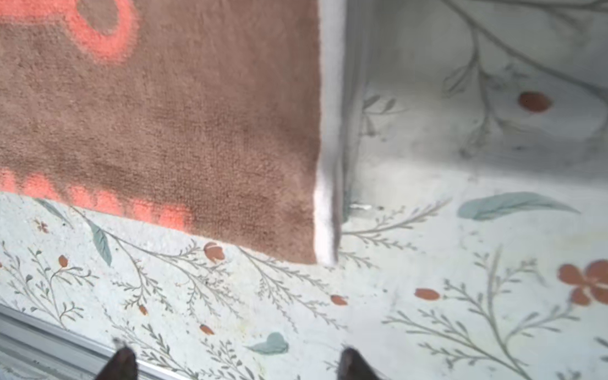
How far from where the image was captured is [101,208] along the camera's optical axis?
0.15 meters

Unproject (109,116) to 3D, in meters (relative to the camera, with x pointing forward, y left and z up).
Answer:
(0.125, 0.072, 0.025)

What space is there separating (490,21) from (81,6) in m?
0.12

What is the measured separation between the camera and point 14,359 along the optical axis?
306 mm

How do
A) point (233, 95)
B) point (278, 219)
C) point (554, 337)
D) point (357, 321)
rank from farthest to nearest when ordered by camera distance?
point (357, 321) → point (554, 337) → point (278, 219) → point (233, 95)

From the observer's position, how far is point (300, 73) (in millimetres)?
103

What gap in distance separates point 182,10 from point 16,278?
0.26 metres

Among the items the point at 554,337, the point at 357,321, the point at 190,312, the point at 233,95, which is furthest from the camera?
the point at 190,312

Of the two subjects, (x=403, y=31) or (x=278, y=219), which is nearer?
(x=403, y=31)

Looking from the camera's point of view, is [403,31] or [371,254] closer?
[403,31]

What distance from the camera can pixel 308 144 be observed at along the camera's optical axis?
0.380 ft

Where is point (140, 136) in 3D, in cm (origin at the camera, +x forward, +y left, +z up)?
(12.7, 6.1, 1.8)

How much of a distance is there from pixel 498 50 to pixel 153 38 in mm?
100

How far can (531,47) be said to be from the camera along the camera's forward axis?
11.2 cm

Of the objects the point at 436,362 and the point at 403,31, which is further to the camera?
the point at 436,362

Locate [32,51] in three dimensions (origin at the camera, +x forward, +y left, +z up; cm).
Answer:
(11.5, 9.7, 4.6)

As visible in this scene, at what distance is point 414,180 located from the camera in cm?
13.9

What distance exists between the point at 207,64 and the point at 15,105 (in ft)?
0.30

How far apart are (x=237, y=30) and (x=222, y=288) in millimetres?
132

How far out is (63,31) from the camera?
0.11 m

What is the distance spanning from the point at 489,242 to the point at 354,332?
72 millimetres

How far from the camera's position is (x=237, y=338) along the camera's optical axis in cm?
20.9

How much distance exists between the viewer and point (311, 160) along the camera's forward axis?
0.12 m
